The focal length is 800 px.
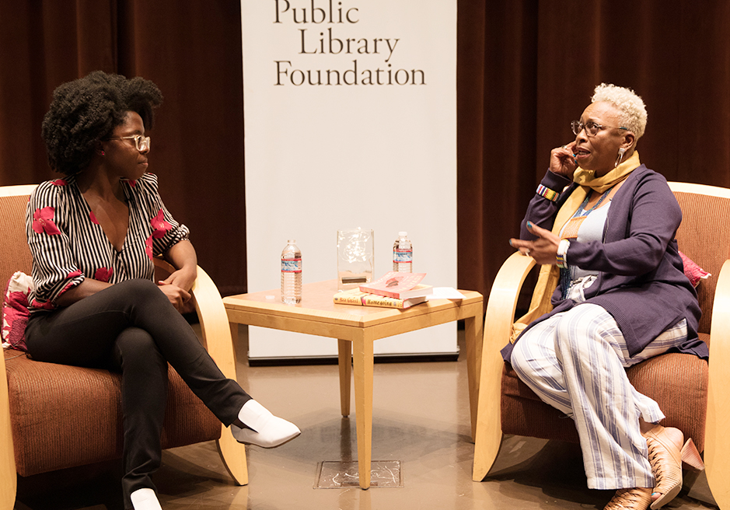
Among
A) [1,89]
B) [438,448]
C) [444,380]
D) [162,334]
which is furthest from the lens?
[1,89]

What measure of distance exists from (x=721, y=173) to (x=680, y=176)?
8.5 inches

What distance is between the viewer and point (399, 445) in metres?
2.79

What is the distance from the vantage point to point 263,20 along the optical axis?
12.0ft

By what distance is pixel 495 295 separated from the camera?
2498mm

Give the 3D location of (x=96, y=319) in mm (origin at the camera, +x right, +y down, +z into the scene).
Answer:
(-720, 174, 2141)

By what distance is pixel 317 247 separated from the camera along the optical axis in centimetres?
374

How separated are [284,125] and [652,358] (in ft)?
6.80

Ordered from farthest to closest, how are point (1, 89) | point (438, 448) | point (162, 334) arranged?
point (1, 89) > point (438, 448) > point (162, 334)

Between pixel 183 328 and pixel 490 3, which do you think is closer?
pixel 183 328

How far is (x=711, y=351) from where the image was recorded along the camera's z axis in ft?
7.19

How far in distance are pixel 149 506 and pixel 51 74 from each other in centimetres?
304

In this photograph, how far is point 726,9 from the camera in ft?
14.0

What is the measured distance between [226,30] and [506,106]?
1691mm

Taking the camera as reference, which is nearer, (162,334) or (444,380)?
(162,334)

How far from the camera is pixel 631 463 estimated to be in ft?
6.88

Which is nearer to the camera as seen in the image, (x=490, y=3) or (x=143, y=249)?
(x=143, y=249)

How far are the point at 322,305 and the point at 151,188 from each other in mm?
666

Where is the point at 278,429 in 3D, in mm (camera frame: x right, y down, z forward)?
(-229, 463, 2124)

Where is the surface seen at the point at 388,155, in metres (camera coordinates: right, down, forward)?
(0.11, -0.47, 3.74)

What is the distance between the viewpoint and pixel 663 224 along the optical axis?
230 centimetres

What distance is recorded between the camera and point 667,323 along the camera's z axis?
7.36 ft

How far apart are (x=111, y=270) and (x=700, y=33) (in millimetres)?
3514
